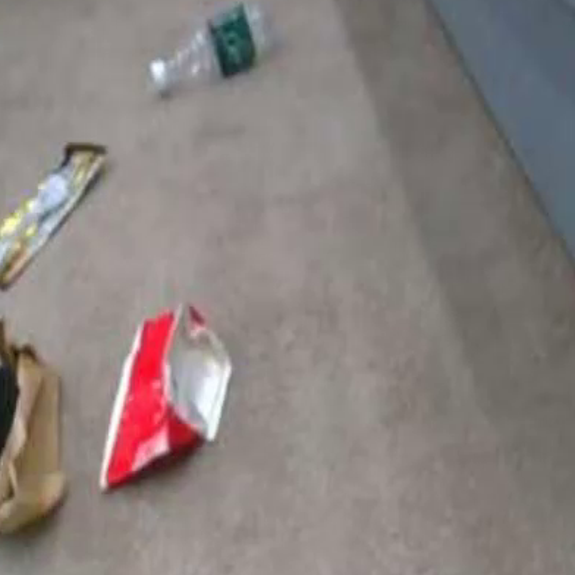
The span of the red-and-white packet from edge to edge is 9.7 cm.
